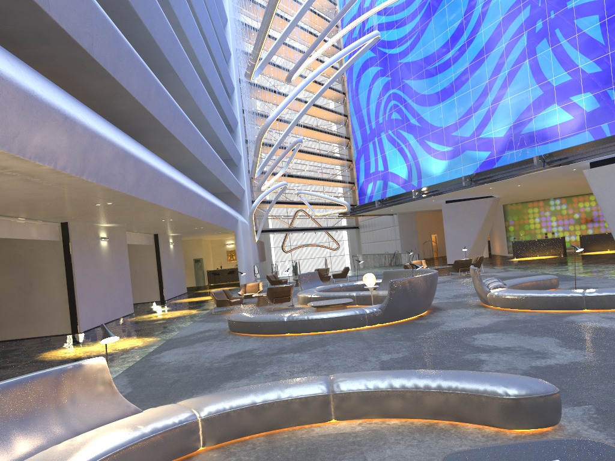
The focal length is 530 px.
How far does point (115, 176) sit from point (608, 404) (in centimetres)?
918

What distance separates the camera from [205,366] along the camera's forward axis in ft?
30.2

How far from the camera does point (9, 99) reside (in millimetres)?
6461

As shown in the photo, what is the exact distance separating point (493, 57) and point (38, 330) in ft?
76.0

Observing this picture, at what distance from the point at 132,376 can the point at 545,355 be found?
6539 mm

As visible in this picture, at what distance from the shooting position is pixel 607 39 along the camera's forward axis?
20.0 m

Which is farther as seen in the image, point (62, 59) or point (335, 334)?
point (62, 59)

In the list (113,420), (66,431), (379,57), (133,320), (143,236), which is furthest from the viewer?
(379,57)

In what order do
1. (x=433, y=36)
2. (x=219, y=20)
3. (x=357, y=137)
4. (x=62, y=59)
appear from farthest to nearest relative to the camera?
(x=357, y=137), (x=219, y=20), (x=433, y=36), (x=62, y=59)

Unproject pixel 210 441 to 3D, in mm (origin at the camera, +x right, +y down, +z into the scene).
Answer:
(-926, 1842, 5082)

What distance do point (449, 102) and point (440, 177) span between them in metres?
4.29

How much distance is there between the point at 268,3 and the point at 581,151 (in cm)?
1253

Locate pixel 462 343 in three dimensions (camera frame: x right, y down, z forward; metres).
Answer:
(2.61, 1.60, 8.94)

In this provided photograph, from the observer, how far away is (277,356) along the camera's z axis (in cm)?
942

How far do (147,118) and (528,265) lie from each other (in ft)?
63.2

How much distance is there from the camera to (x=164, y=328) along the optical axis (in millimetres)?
15349

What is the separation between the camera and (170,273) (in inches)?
1133

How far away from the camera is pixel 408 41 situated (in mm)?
33288

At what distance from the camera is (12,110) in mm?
6585

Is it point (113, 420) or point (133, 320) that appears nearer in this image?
point (113, 420)

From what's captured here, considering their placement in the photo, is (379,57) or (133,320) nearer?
(133,320)

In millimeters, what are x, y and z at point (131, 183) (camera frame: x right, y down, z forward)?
(-3877, -1429, 11748)

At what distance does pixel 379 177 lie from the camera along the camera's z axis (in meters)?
38.7
